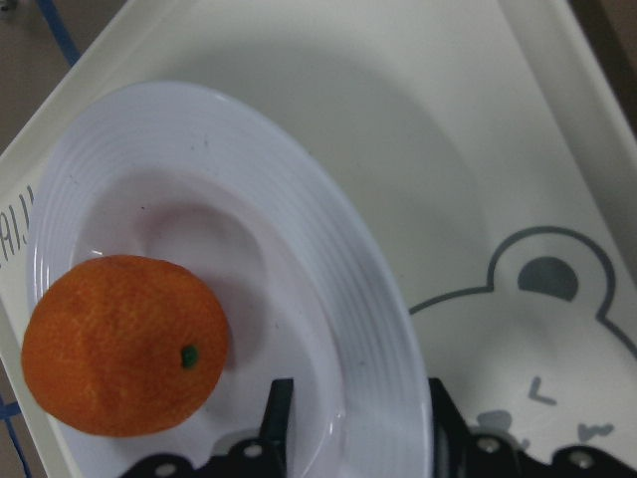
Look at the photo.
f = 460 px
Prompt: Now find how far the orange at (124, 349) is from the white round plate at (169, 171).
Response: 6.6 centimetres

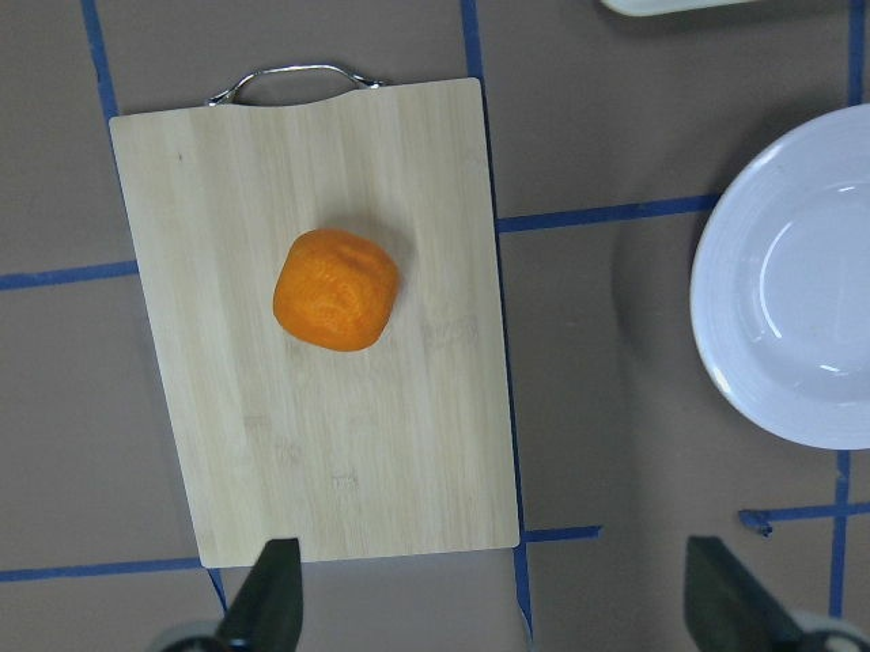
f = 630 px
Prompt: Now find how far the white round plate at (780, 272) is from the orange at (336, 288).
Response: 29.3 centimetres

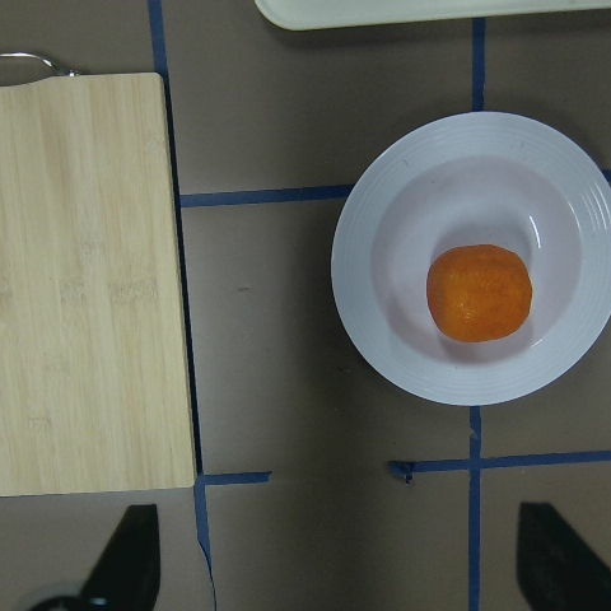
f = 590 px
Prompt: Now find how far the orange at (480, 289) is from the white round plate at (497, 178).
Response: 9.7 centimetres

